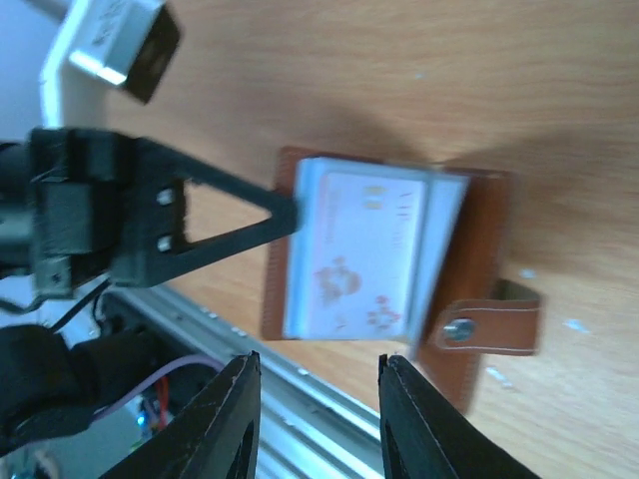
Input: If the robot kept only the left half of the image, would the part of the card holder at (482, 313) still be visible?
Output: no
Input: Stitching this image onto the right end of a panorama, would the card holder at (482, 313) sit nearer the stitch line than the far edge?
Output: no
